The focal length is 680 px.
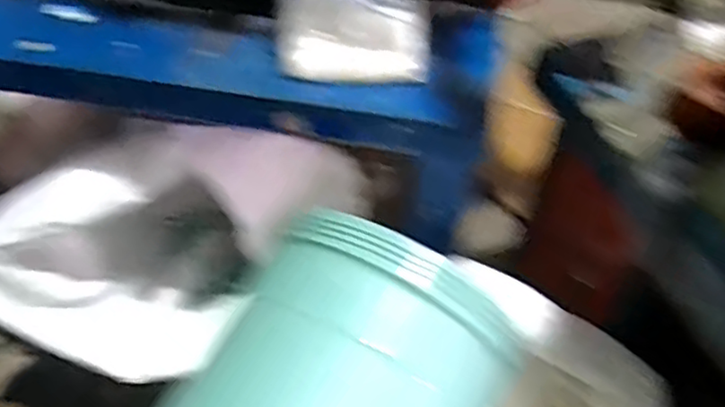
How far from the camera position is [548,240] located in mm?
934

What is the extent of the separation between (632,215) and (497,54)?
8.59 inches

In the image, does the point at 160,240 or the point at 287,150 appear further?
the point at 160,240

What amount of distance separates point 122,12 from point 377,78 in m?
0.255

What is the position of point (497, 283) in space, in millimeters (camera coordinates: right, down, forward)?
(137, 81, 686)

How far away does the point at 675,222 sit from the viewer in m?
0.642

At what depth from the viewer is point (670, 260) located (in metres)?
0.648

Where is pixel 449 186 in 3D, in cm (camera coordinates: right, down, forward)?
(8.8, -1.8, 68.5)

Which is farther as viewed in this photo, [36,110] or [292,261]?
[36,110]

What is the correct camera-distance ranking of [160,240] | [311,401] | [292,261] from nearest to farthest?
[311,401] → [292,261] → [160,240]

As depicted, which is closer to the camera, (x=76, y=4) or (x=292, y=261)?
(x=292, y=261)

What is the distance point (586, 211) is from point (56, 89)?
0.593m

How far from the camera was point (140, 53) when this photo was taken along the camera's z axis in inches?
24.37

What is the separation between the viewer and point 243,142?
0.756 metres

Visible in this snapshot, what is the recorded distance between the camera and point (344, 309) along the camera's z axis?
34.8cm

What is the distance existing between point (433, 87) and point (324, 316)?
1.068 feet

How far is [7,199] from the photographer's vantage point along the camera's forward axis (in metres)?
0.740

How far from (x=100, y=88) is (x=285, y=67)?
0.608 feet

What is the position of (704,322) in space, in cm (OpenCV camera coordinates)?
(32.0, 11.1, 63.0)

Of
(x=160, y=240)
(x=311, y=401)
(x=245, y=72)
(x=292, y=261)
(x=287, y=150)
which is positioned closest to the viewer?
(x=311, y=401)

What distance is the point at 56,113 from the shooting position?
113.9 centimetres

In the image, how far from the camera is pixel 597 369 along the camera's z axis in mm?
641

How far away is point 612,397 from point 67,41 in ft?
1.982
